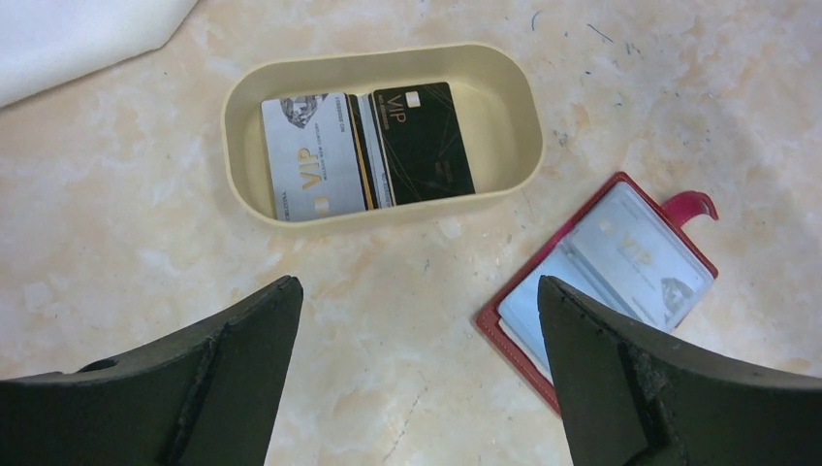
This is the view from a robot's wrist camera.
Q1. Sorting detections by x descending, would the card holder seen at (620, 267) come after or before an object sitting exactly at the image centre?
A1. before

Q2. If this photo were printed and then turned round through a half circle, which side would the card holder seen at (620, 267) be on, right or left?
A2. left

